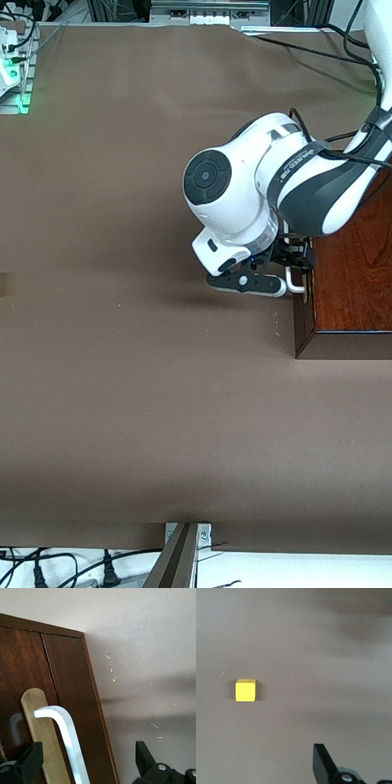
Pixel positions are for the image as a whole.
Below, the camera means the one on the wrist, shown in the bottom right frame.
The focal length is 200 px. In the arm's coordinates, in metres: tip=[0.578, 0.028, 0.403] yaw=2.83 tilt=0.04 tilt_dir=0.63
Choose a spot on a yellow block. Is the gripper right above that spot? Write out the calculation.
Yellow block: pixel (246, 689)
Spot straight below the gripper: (267, 674)
Offset right in the picture ≈ -0.053 m
Offset up in the picture ≈ -0.032 m
Picture right, in the arm's axes = (cos(yaw), sin(yaw)) = (cos(2.83), sin(2.83)) = (-0.952, 0.307)
Picture up, in the arm's axes = (-sin(yaw), cos(yaw)) = (-0.307, -0.952)
Move = offset right × picture right + offset up × picture up = -0.053 × (-0.952, 0.307) + (-0.032) × (-0.307, -0.952) = (0.060, 0.014) m
Target = tip + move = (0.578, 0.028) + (0.060, 0.014) = (0.638, 0.042) m
Length of the move = √(0.060² + 0.014²) = 0.062 m
Lined up (within 0.02 m)? 0.062 ≥ 0.02, so no
